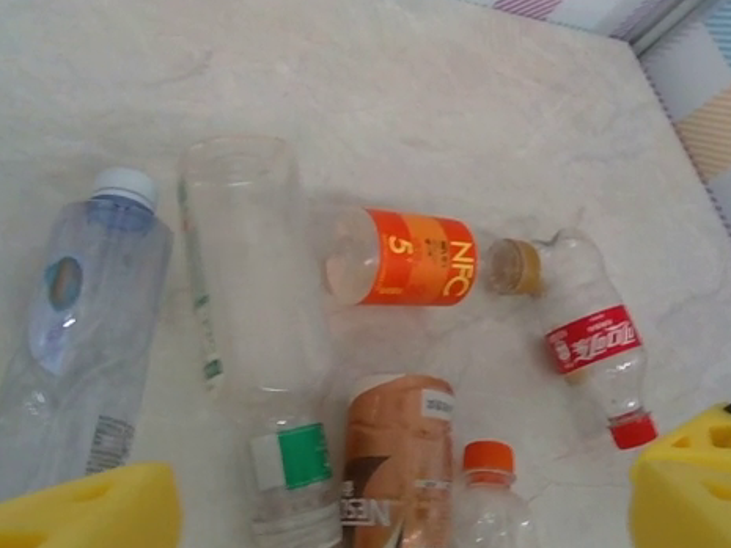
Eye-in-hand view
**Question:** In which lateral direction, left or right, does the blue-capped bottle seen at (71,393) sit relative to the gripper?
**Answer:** Left

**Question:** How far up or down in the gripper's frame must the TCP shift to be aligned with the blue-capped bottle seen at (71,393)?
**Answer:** Down by 8.9 cm

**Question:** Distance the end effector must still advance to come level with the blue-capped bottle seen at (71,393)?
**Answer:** 13.7 cm

